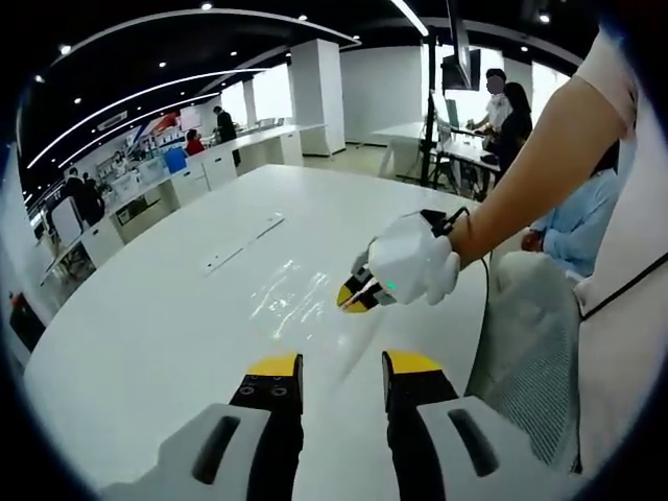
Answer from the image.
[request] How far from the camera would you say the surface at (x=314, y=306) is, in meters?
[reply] Around 0.390 meters
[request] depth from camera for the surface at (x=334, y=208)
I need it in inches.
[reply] Around 27.1 inches
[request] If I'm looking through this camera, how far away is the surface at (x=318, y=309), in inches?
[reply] Around 15.1 inches
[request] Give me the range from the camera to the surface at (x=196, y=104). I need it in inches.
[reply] Around 181.5 inches
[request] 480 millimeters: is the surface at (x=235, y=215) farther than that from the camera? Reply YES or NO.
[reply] YES
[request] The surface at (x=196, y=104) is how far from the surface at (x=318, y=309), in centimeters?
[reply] Around 763.3 centimeters
